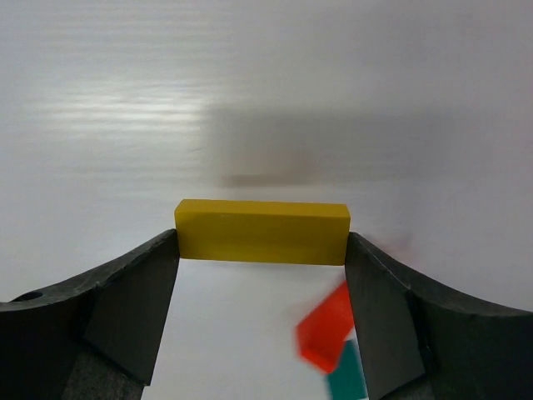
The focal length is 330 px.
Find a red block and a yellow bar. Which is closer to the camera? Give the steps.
Red block: pixel (322, 331), depth ≈ 19.7 cm
Yellow bar: pixel (217, 229), depth ≈ 14.0 cm
Compare the depths: 14.0 < 19.7
Answer: yellow bar
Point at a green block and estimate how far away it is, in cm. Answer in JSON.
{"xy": [346, 385], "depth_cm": 21.3}
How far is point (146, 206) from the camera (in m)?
0.183
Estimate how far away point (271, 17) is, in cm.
15.3
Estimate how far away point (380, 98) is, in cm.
16.6
